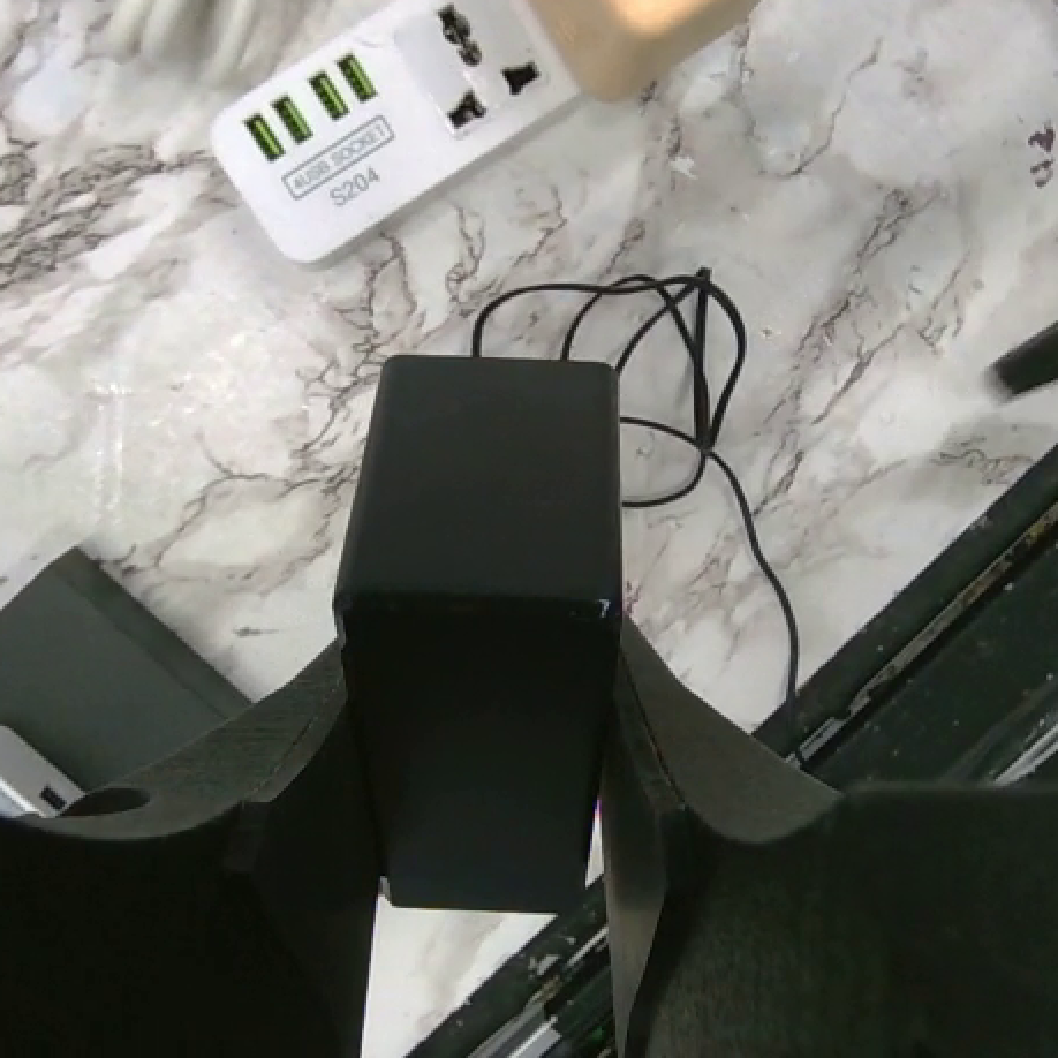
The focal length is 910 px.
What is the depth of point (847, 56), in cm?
30.4
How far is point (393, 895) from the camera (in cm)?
13.6
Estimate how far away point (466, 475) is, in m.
0.104
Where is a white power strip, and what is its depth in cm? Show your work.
Position in the image: (367, 125)
Edge pixels: (247, 202), (535, 19)
Span in pixels = √((535 − 247)² + (202 − 19)²) = 341 px
True span ≈ 9.9 cm
Distance from the camera = focal length × true span ÷ span in pixels = 910 × 9.9 ÷ 341 = 26.4 cm
